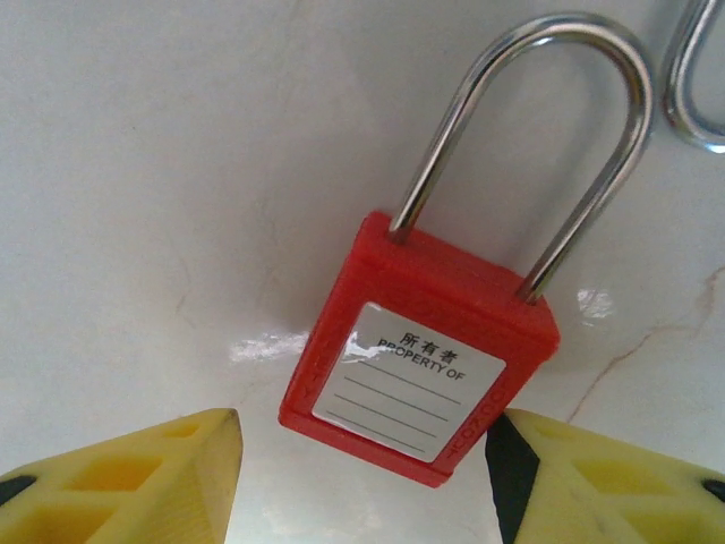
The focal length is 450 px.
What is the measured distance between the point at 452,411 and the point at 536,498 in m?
0.020

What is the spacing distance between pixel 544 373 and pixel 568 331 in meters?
0.012

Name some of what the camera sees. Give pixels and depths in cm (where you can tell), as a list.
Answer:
- wire ring (689, 96)
- red padlock (421, 354): 7.9 cm

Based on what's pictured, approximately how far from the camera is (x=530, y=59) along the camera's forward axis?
0.073 m

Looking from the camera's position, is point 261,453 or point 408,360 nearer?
point 408,360

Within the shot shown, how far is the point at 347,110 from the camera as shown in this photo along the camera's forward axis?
0.081 meters

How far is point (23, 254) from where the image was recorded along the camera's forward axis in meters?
0.107

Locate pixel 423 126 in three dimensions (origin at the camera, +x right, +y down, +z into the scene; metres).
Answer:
(0.011, -0.026, 0.080)

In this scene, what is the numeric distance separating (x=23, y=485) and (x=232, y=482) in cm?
3.8

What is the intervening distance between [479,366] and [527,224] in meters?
0.029

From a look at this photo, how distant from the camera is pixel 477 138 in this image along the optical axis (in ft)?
0.262

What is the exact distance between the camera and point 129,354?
0.384 ft

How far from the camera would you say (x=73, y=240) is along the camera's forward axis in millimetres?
103

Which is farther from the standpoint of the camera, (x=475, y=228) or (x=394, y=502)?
(x=394, y=502)

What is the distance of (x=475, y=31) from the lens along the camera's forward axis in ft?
0.237

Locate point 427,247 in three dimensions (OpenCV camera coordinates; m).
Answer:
(0.013, -0.005, 0.083)

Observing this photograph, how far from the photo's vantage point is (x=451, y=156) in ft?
0.269

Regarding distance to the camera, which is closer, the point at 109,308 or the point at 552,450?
the point at 552,450
